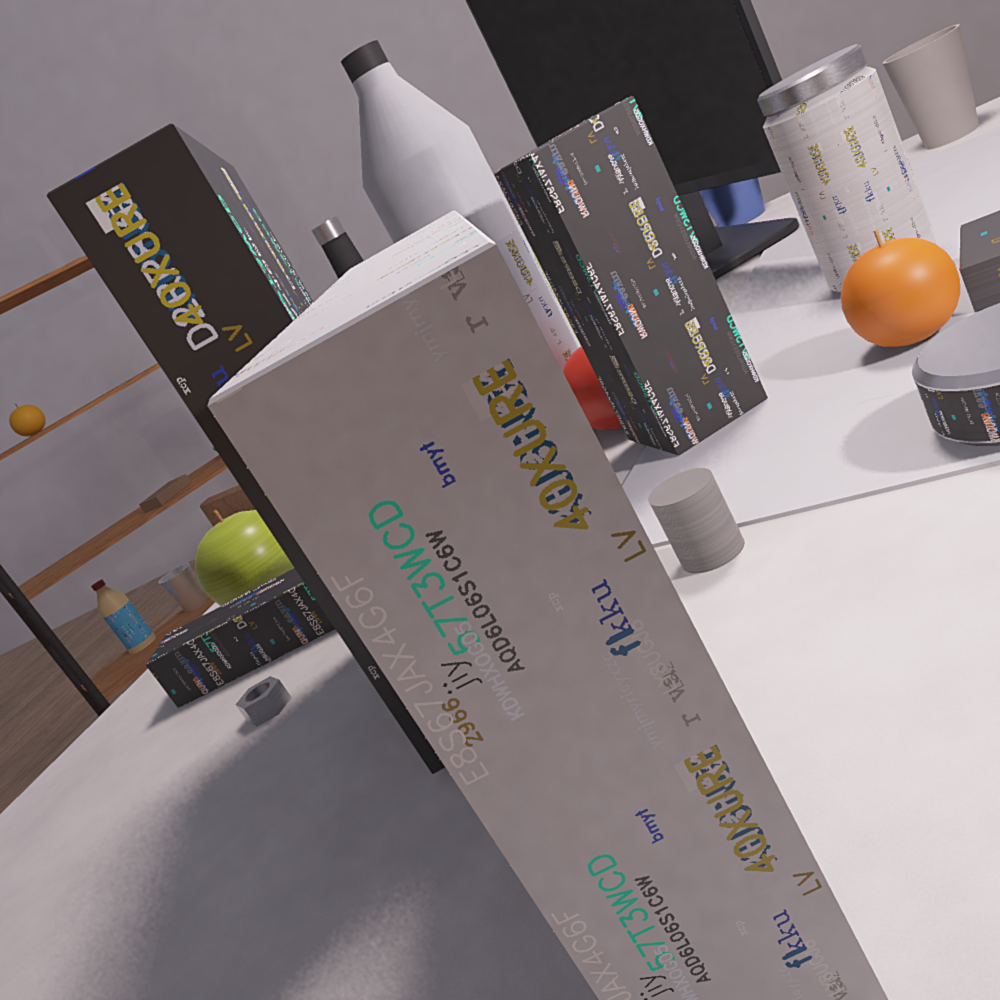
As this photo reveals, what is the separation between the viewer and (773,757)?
1.011ft

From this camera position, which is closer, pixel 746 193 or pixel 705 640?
pixel 705 640

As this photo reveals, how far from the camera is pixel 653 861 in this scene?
0.643ft

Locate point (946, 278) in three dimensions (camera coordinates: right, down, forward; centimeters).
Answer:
(24.3, -12.0, 51.2)

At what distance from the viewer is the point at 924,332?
1.721 ft

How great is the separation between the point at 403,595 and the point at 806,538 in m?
0.289

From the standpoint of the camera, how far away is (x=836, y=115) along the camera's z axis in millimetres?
614

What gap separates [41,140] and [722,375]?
374.3 centimetres

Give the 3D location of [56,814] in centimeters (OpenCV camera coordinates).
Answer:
(-27.0, 19.1, 57.4)

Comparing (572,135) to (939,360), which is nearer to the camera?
(939,360)

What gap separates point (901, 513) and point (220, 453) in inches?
10.97

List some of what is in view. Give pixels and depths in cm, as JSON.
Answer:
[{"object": "box", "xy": [633, 280], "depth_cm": 54.2}, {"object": "jar", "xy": [843, 160], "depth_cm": 62.5}]

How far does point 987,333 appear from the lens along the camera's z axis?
0.418 metres

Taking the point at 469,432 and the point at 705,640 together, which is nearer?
the point at 469,432

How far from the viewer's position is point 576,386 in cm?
65.4

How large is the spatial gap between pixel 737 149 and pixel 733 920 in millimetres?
736

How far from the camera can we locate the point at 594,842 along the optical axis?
0.194 m

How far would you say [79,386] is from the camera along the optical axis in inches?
154.38
